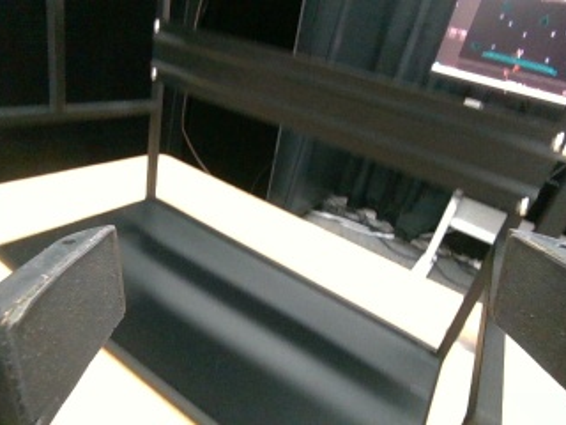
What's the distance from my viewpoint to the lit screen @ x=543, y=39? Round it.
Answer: 5 feet.
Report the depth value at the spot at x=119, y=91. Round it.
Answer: 4 feet.
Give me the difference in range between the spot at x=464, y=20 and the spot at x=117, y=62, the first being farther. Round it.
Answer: 1 foot.
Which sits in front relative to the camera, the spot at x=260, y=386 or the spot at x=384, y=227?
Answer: The spot at x=260, y=386.
